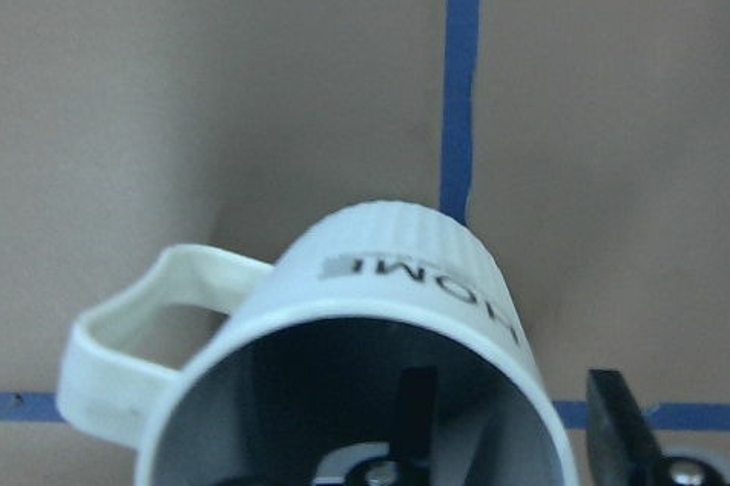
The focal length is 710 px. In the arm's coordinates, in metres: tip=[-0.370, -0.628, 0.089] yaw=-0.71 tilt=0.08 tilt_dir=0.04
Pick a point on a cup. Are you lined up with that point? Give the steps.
Cup: at (387, 290)
Spot straight below the gripper: (477, 308)
Gap right in the picture ≈ -0.027 m
Gap up in the picture ≈ 0.030 m
Picture right, in the arm's axes = (cos(yaw), sin(yaw)) = (cos(-0.71), sin(-0.71)) = (0.758, -0.652)
Picture up, in the arm's axes = (-sin(yaw), cos(yaw)) = (0.652, 0.758)
Move = gap right * picture right + gap up * picture up = -0.027 * (0.758, -0.652) + 0.030 * (0.652, 0.758) = (-0.001, 0.040) m
Target = tip + move = (-0.370, -0.628) + (-0.001, 0.040) = (-0.371, -0.588) m
Distance to move = sqrt((-0.001)^2 + 0.040^2) = 0.040 m
Lined up (within 0.02 m)? 0.040 >= 0.02, so no
